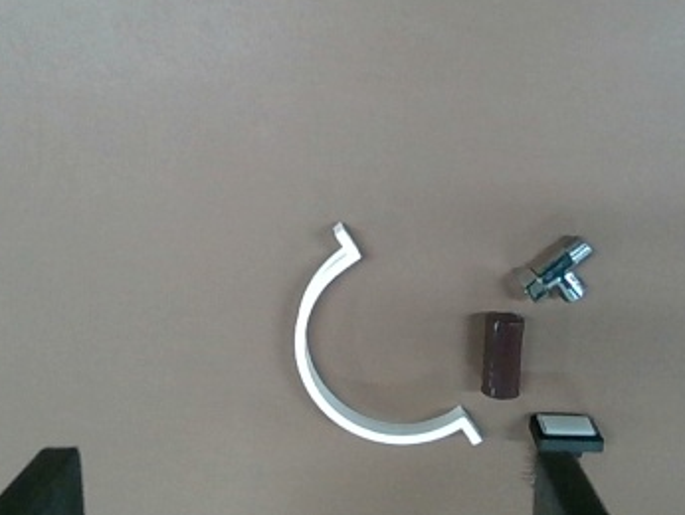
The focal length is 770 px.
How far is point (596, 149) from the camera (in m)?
0.58
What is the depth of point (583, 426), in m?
0.59
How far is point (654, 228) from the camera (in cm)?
59.0
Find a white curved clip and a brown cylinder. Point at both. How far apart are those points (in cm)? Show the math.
White curved clip: pixel (339, 412), depth ≈ 58.7 cm
Brown cylinder: pixel (501, 325), depth ≈ 57.4 cm
Offset in the image plane ≈ 14.0 cm
Depth offset = 58.7 − 57.4 = 1.3 cm
Total distance = √(offset in the image plane² + depth offset²) = √(14.0² + 1.3²) = 14.1 cm
